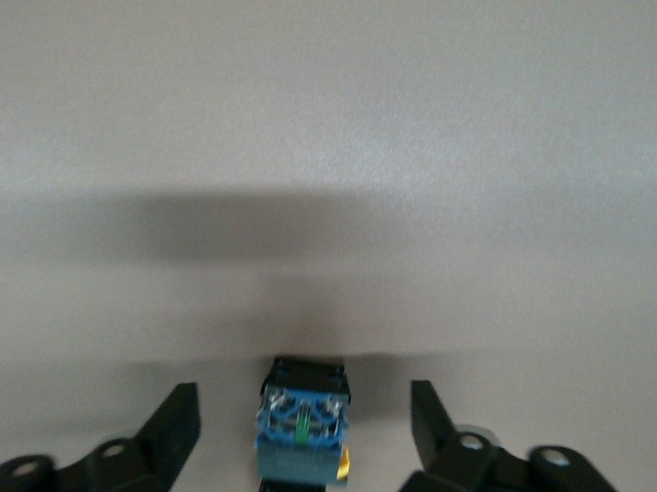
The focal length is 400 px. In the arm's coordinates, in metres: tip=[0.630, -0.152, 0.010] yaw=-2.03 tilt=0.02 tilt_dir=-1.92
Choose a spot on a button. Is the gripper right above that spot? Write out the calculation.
Button: pixel (303, 431)
Spot straight below the gripper: (304, 392)
Error right in the picture ≈ 0.000 m
Error up in the picture ≈ -0.006 m
Picture right, in the arm's axes = (cos(yaw), sin(yaw)) = (cos(-2.03), sin(-2.03)) = (-0.443, -0.896)
Picture up, in the arm's axes = (-sin(yaw), cos(yaw)) = (0.896, -0.443)
Move = error right × picture right + error up × picture up = 0.000 × (-0.443, -0.896) + (-0.006) × (0.896, -0.443) = (-0.005, 0.003) m
Target = tip + move = (0.630, -0.152) + (-0.005, 0.003) = (0.625, -0.149) m
Distance to move = √((-0.005)² + 0.003²) = 0.006 m
Lined up (within 0.02 m)? 0.006 < 0.02, so yes
